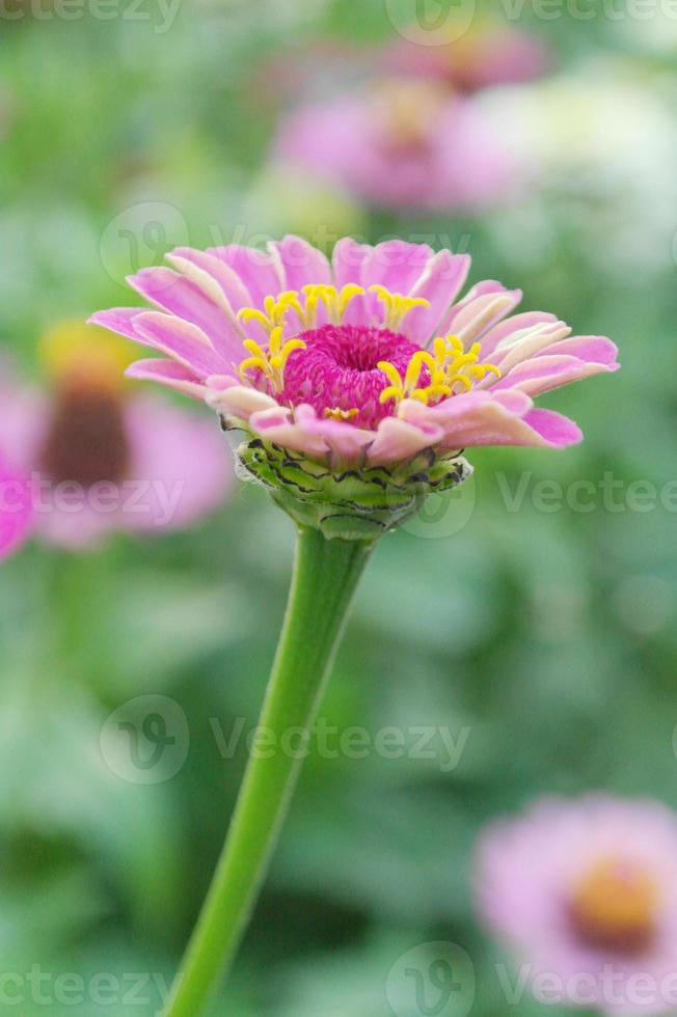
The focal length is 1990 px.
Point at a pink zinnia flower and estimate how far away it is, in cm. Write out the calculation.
Position in the image: (358, 349)
Opposite edges: (97, 315), (612, 369)
Size in the image = √((612 − 97)² + (369 − 315)²) = 518 px
Physical size ≈ 6.1 cm
Distance from the camera = focal length × physical size / size in the image = 1990 × 6.1 / 518 = 23.4 cm
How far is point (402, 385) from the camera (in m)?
0.229
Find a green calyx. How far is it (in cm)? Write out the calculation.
Position in the image: (348, 488)
Opposite edges: (240, 475), (464, 479)
Size in the image = √((464 − 240)² + (479 − 475)²) = 224 px
Physical size ≈ 2.5 cm
Distance from the camera = focal length × physical size / size in the image = 1990 × 2.5 / 224 = 22.2 cm
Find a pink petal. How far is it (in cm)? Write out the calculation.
Position in the image: (494, 420)
Opposite edges: (426, 412), (577, 429)
Size in the image = √((577 − 426)² + (429 − 412)²) = 152 px
Physical size ≈ 1.6 cm
Distance from the camera = focal length × physical size / size in the image = 1990 × 1.6 / 152 = 20.9 cm
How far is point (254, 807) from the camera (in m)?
0.227
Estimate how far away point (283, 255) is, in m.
0.243
